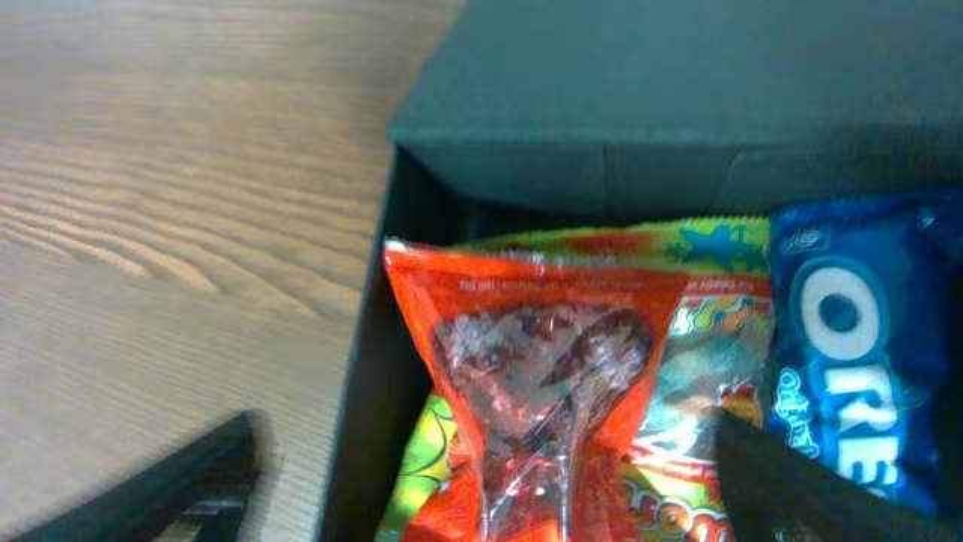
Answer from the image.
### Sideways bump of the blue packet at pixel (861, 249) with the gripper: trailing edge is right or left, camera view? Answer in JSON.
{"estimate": "left"}

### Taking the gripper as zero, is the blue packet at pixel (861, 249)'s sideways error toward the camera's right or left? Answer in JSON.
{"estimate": "right"}

